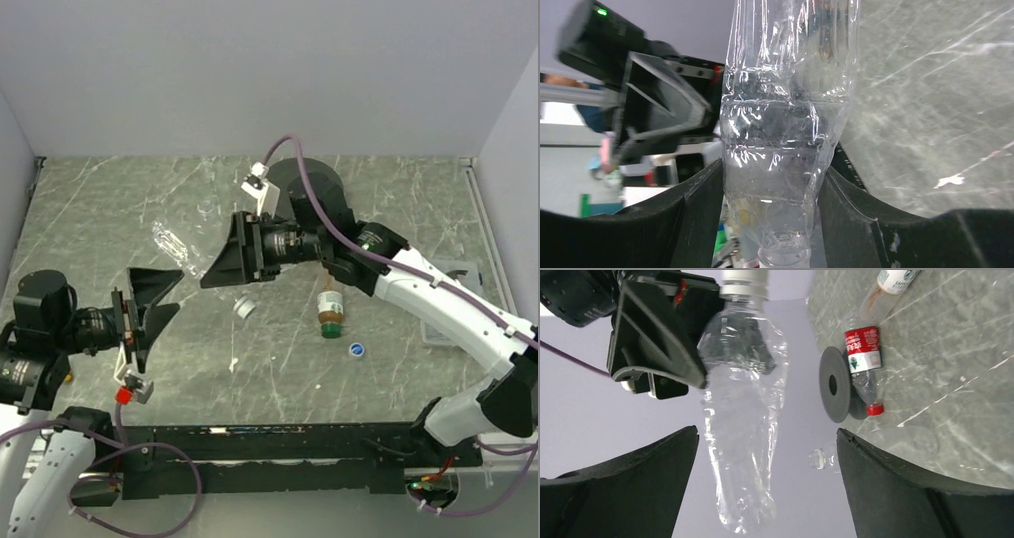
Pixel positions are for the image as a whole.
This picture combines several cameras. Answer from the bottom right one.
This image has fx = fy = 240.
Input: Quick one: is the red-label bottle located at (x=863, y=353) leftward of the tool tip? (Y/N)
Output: N.
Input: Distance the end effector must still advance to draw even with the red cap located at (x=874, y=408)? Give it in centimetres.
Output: 24.8 cm.
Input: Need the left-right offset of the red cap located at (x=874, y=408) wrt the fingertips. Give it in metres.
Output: 0.218 m right.
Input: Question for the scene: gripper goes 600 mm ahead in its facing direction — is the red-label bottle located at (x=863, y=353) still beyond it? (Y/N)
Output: N.
